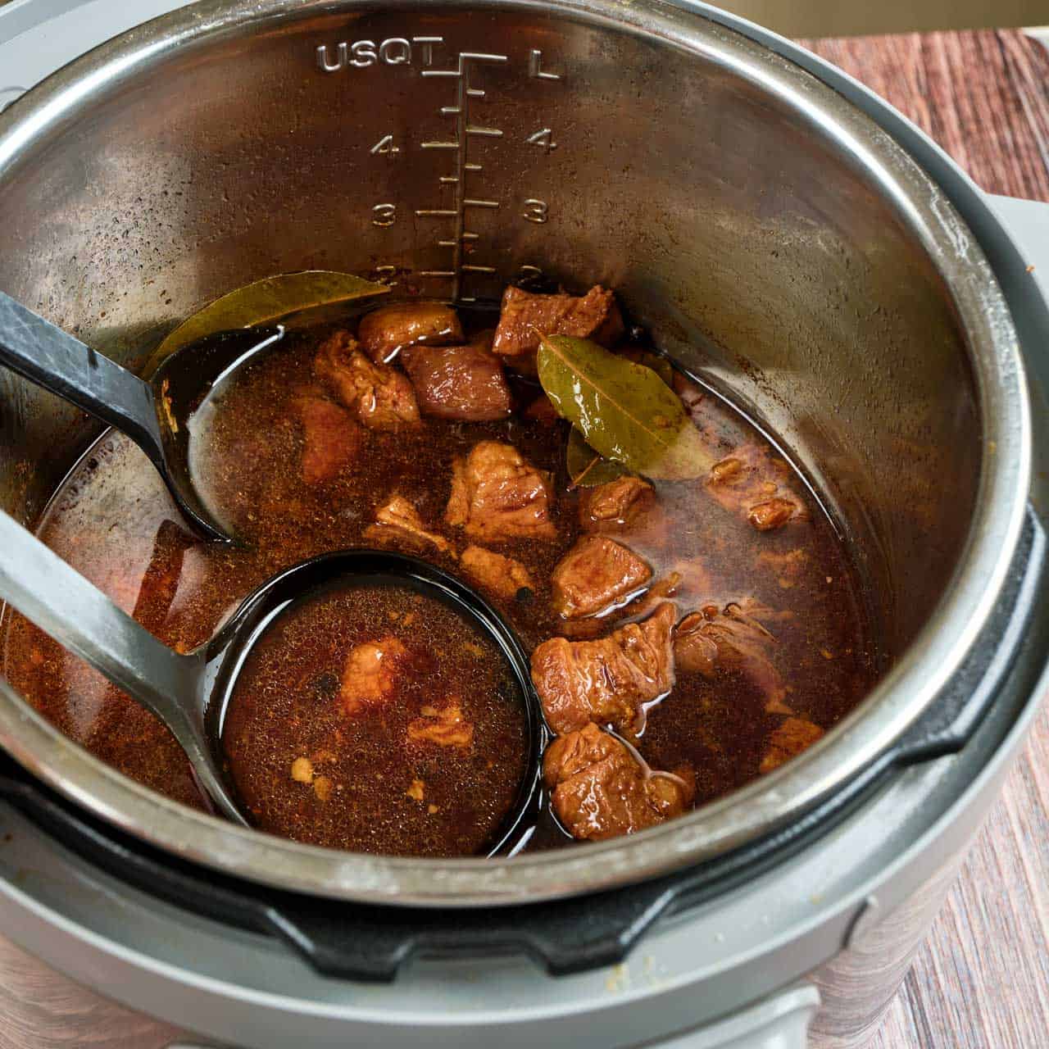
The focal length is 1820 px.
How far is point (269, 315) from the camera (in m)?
0.506
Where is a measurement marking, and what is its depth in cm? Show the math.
Pixel: (461, 171)
Opposite edges: (456, 301), (465, 52)
Apparent span = sqrt((465 - 456)**2 + (301 - 52)**2) = 249 px
Real span ~ 6.6 cm
Depth = focal length * real span / apparent span = 1820 * 6.6 / 249 = 48.2 cm
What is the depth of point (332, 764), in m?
0.426
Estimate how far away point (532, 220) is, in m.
0.504
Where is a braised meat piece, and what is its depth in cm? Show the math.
Pixel: (609, 787)
Opposite edges: (542, 766), (685, 809)
Apparent span = sqrt((685 - 542)**2 + (809 - 766)**2) = 149 px
Real span ~ 3.4 cm
Depth = focal length * real span / apparent span = 1820 * 3.4 / 149 = 41.5 cm
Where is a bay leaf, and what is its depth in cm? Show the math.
Pixel: (269, 303)
Opposite edges: (157, 347), (384, 284)
Apparent span = sqrt((384 - 157)**2 + (347 - 284)**2) = 236 px
Real span ~ 6.5 cm
Depth = focal length * real span / apparent span = 1820 * 6.5 / 236 = 50.1 cm
